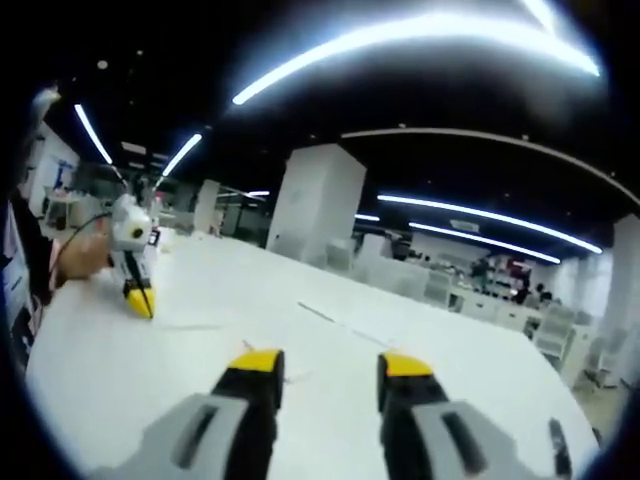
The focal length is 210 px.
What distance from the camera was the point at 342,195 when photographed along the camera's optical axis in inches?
137.34

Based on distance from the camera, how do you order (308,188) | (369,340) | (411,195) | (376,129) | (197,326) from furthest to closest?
1. (411,195)
2. (308,188)
3. (376,129)
4. (369,340)
5. (197,326)

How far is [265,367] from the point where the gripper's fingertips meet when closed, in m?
0.060

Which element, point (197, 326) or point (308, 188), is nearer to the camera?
point (197, 326)

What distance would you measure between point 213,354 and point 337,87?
9.272ft

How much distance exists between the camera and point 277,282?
0.677m

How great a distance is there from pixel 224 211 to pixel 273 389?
5499 mm

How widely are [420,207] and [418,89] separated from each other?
3.018m

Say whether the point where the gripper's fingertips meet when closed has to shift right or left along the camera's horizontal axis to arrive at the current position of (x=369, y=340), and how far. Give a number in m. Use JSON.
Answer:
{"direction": "right", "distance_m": 0.071}

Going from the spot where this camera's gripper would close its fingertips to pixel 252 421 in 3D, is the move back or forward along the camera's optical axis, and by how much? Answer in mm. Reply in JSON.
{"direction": "back", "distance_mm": 77}

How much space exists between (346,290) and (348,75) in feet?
7.858

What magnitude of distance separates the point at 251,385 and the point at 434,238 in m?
4.959

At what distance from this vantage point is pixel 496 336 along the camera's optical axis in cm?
51.3

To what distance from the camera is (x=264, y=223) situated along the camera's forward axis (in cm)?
448.3

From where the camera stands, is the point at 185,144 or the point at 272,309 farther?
the point at 185,144

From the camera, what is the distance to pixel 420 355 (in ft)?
1.113

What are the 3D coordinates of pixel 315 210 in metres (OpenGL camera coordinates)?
(-0.179, 0.641, -3.128)

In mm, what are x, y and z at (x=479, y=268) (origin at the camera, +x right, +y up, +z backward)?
(3298, -335, -3691)

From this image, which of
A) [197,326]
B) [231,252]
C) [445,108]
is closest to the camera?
[197,326]

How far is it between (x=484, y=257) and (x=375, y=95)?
12.766 ft

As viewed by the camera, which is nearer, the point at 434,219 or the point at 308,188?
the point at 308,188

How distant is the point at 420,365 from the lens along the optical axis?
0.080m

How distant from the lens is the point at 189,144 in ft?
10.983

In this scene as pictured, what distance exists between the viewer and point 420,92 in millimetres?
1732

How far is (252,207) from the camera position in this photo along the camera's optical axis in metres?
4.700

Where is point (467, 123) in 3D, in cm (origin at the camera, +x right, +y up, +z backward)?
(182.0, 168.6, -188.7)

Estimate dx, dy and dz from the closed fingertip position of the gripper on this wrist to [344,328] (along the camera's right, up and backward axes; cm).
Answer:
(2.4, -10.2, -29.0)
